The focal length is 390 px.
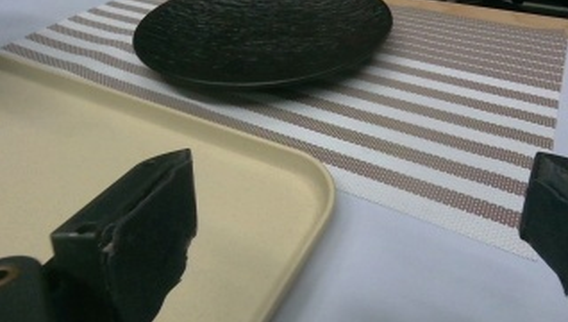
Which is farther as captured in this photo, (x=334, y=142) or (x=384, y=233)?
(x=334, y=142)

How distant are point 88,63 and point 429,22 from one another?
11.83 inches

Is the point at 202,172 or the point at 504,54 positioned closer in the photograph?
the point at 202,172

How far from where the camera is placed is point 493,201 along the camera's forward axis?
18.8 cm

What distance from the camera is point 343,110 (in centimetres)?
25.7

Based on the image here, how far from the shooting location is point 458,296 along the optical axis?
0.510 feet

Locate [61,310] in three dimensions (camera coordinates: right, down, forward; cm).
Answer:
(-3.5, 2.4, 6.5)

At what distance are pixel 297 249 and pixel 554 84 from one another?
0.740ft

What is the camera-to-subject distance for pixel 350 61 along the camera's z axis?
26.1cm

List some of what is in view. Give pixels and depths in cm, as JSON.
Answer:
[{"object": "striped placemat", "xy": [467, 115], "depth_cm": 24.1}, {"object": "cream tray", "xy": [29, 158], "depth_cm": 24.5}, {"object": "black textured plate", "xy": [263, 25], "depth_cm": 34.1}]

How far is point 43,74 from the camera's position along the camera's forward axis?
0.305m

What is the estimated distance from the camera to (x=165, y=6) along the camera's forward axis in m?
0.356

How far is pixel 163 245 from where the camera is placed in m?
0.079

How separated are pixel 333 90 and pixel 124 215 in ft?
0.737

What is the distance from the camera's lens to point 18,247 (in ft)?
0.645

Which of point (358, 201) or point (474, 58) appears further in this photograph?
point (474, 58)

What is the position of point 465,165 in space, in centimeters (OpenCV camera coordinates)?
(10.2, 0.3, 20.9)

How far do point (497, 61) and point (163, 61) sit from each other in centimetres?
25.4
